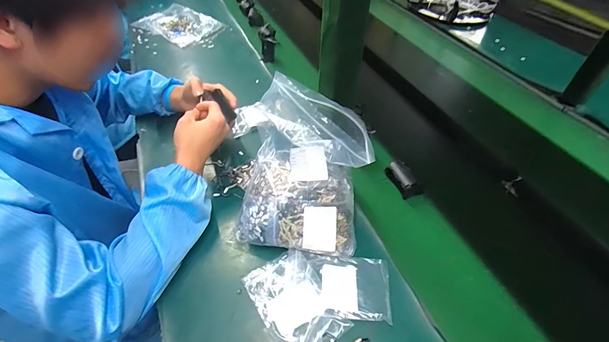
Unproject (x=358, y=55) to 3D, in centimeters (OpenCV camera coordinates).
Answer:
(7.0, -14.9, 41.2)

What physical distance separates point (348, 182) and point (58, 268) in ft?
1.324

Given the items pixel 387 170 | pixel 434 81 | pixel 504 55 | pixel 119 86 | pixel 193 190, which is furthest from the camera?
pixel 434 81

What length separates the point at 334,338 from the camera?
0.412m

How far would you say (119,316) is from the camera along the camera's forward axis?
0.413 metres

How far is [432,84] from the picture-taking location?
3.882ft

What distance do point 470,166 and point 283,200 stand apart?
48.0 cm

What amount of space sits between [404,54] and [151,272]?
1143mm

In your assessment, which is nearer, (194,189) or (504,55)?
(194,189)

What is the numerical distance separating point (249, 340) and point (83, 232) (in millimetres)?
296

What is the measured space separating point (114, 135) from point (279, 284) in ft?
2.351

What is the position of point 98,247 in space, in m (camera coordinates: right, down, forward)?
(-0.277, 0.103, 0.429)

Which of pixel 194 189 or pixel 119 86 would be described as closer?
pixel 194 189

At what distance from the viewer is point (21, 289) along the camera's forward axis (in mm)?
353

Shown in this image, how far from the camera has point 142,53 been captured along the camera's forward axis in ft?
3.061

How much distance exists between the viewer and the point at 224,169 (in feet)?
2.046

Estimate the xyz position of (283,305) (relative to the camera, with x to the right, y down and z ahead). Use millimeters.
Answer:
(-30, 187, 445)

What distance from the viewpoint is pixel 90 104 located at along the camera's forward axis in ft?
1.774

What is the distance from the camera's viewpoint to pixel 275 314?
43.7 cm

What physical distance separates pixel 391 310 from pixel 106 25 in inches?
21.05

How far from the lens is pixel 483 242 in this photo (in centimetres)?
66.6

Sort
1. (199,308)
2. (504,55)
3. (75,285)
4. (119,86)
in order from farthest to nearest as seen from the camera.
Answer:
(504,55)
(119,86)
(199,308)
(75,285)

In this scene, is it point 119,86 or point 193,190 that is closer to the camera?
point 193,190
